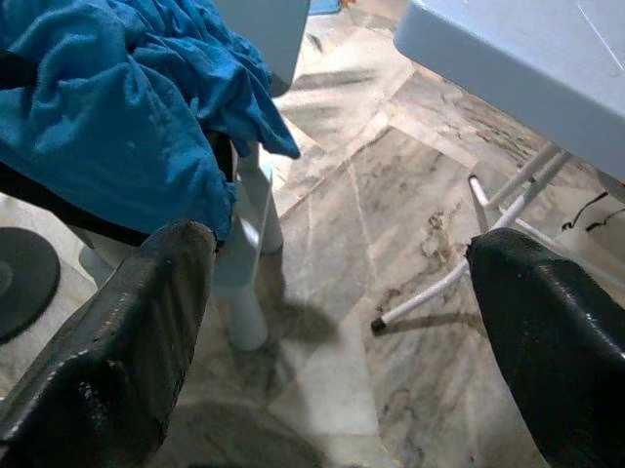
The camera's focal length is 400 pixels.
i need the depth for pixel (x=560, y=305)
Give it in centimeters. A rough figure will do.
Roughly 7 centimeters
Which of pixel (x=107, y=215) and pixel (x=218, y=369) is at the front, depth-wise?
Pixel (x=107, y=215)
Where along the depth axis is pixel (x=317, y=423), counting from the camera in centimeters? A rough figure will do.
Roughly 80 centimeters
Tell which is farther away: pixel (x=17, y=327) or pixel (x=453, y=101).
Pixel (x=453, y=101)
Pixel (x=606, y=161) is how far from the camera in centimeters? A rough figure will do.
Roughly 28 centimeters
